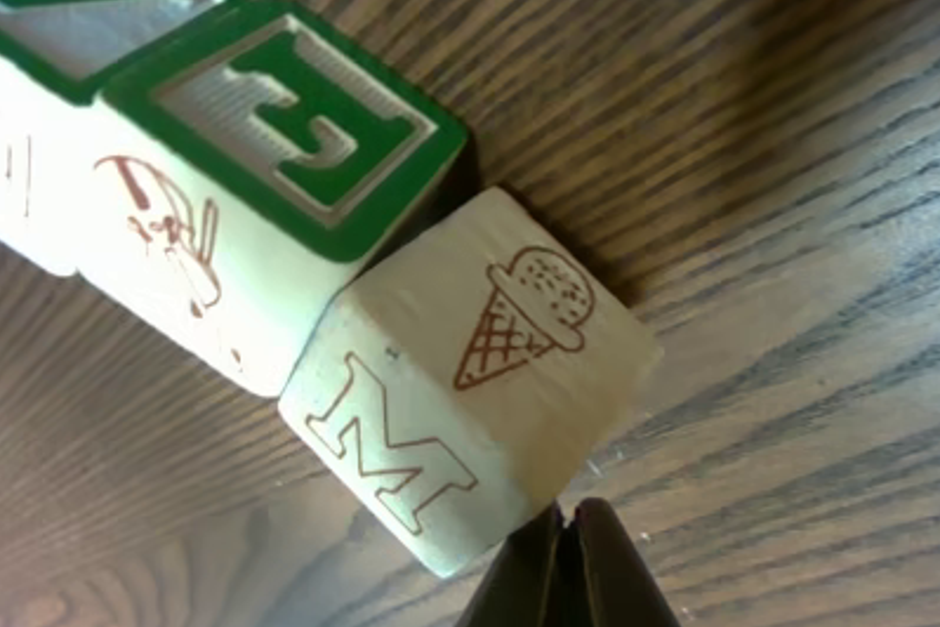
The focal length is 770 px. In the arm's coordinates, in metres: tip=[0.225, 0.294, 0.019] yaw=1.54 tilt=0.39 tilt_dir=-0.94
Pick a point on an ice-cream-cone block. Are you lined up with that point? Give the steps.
Ice-cream-cone block: pixel (479, 359)
Going straight down, the gripper lands at: (621, 378)
Offset right in the picture: about -0.011 m
Offset up in the picture: about 0.026 m
Picture right, in the arm's axes = (cos(yaw), sin(yaw)) = (cos(1.54), sin(1.54)) = (0.031, 1.000)
Picture up, in the arm's axes = (-sin(yaw), cos(yaw)) = (-1.000, 0.031)
Move = offset right * picture right + offset up * picture up = -0.011 * (0.031, 1.000) + 0.026 * (-1.000, 0.031) = (-0.026, -0.010) m
Goal = tip + move = (0.225, 0.294) + (-0.026, -0.010) = (0.199, 0.284) m
Length of the move = sqrt((-0.026)^2 + (-0.010)^2) = 0.028 m
Lined up (within 0.02 m)? 0.028 >= 0.02, so no
